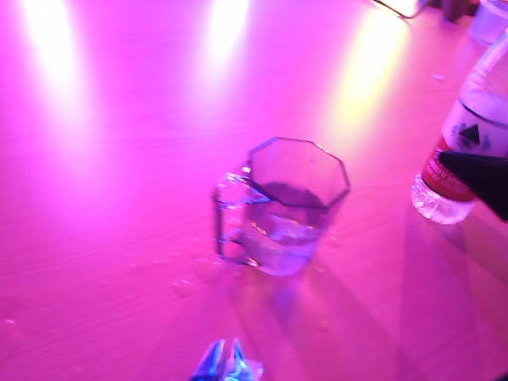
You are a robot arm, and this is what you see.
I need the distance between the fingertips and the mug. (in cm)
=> 25.4 cm
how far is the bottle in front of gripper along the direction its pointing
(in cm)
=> 28.6 cm
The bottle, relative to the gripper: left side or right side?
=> right
